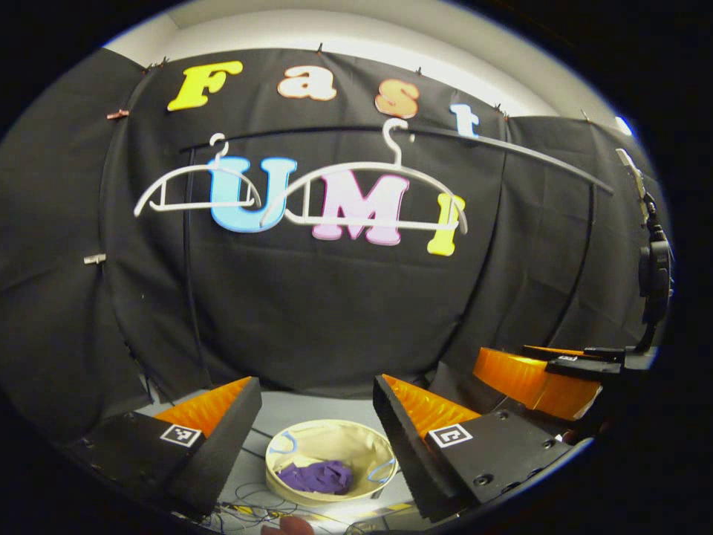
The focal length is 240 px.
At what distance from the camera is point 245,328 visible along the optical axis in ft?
2.77

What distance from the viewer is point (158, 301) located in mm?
714

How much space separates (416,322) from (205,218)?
35.22 inches

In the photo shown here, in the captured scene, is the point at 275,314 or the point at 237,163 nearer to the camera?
the point at 237,163

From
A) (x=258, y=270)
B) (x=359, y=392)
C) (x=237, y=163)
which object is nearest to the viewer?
(x=237, y=163)

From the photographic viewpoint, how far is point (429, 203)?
83.3 cm

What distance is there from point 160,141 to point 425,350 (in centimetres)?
143.8

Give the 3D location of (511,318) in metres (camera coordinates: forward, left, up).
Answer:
(0.876, -0.703, -0.249)

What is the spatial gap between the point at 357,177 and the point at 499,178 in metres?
0.61

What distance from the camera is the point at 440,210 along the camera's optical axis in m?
0.86

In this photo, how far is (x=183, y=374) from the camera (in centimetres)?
81.5

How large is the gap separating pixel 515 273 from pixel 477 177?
1.559 ft

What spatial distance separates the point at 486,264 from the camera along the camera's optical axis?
2.973ft

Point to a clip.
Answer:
(95, 258)

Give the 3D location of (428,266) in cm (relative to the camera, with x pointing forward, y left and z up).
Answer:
(86.7, -27.2, 0.5)

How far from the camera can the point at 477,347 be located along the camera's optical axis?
88.5cm

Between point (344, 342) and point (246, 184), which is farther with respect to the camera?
point (344, 342)

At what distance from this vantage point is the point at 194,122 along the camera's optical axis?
1.755 ft

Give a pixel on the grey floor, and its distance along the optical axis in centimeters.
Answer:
(307, 407), 94.8 centimeters
